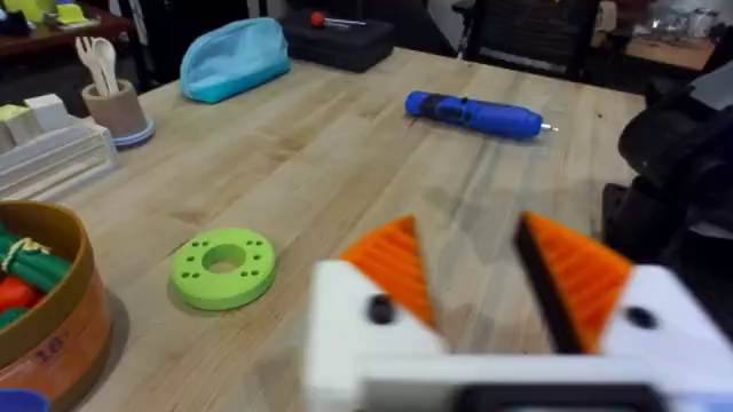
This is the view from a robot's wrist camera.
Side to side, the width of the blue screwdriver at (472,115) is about 0.045 m.
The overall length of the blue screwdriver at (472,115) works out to 0.236 m.
